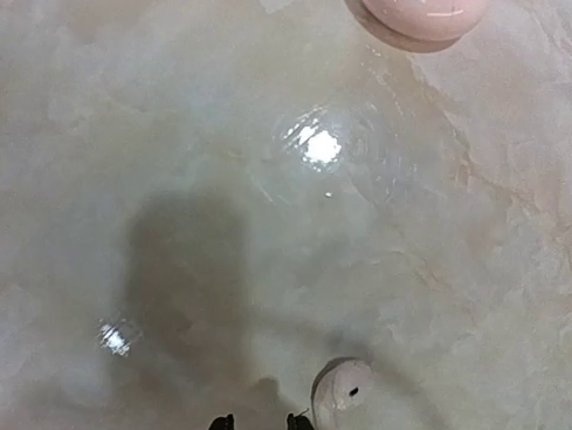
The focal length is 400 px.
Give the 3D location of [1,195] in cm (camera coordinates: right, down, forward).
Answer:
(-10.0, -0.8, 11.6)

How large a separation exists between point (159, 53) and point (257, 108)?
38 millimetres

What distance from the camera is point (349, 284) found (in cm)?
12.5

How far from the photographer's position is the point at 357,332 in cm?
12.6

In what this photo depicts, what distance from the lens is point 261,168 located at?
0.400ft

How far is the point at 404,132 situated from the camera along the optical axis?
0.125 metres

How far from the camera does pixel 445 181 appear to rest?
0.415ft

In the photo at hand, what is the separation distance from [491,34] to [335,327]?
12.1 cm

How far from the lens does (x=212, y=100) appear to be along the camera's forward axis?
0.395ft

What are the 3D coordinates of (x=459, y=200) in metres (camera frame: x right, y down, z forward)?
(0.059, -0.005, 0.127)

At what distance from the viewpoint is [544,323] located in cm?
13.1

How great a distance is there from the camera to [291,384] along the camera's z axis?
12.5 centimetres

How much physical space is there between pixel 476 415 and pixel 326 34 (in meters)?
0.149

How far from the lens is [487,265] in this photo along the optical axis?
128mm

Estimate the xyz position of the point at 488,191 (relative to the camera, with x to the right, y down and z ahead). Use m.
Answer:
(0.071, -0.009, 0.128)

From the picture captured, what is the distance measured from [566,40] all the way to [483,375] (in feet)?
0.459

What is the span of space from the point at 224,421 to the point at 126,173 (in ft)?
0.260

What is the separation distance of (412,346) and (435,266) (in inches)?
1.11
